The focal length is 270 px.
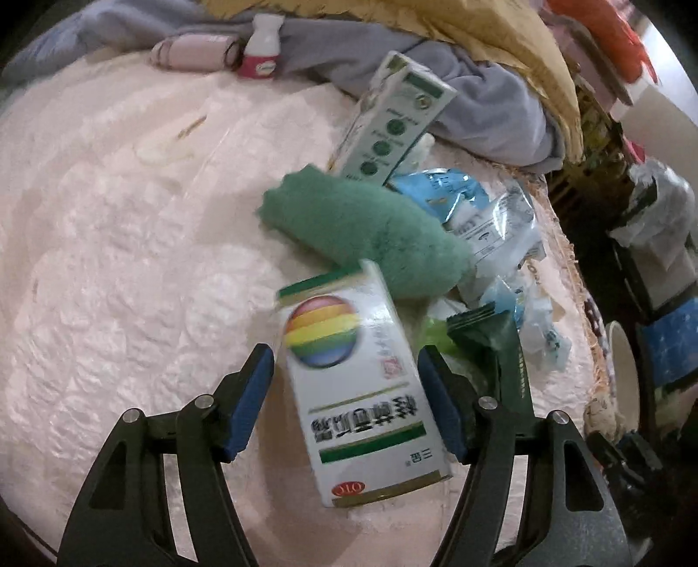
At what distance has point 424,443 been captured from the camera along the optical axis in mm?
82

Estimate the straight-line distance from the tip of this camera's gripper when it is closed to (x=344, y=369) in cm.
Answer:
2.8

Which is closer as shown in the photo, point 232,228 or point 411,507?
point 411,507

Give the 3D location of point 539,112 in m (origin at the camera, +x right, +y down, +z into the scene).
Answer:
(0.268, -0.239, 0.240)

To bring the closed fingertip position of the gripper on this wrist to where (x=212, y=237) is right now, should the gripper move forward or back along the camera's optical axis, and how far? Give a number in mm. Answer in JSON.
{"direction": "forward", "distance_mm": 22}

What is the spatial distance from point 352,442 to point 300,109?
0.303 metres

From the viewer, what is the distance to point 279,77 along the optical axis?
0.287 metres

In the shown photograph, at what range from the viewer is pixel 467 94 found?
8.79 inches

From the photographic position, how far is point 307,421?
93mm

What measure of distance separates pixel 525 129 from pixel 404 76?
25.7 cm

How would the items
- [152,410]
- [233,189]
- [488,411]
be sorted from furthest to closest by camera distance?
[233,189]
[152,410]
[488,411]

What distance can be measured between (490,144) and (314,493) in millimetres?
382

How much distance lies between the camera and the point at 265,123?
22.6 cm

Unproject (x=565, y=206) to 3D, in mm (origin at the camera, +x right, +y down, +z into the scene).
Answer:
(1029, -368, 907)

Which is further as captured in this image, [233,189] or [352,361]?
[233,189]

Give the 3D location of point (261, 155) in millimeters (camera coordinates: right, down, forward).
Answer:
(-72, -111, 204)

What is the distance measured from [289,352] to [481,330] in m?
0.095

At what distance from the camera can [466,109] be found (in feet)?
0.766

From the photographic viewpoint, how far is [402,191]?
8.02 inches

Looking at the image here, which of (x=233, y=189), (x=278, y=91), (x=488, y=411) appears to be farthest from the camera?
(x=278, y=91)

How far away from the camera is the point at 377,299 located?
0.119 metres

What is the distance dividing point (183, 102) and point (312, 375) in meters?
0.299

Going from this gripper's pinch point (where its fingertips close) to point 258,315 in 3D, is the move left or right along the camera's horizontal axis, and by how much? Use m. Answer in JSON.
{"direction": "left", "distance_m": 0.046}

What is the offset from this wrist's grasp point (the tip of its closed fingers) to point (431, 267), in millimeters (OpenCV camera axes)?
(47, -44, 12)

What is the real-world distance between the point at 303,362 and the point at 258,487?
0.209ft

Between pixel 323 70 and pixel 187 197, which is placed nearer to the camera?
pixel 187 197

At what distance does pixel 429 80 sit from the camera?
0.358 ft
